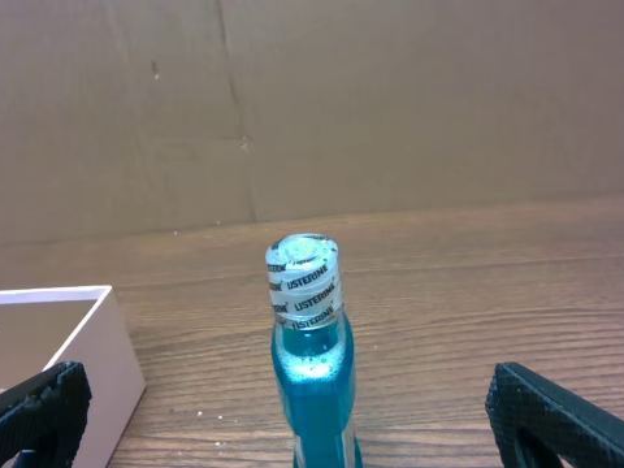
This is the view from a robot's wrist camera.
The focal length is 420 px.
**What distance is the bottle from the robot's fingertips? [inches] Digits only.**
3.2

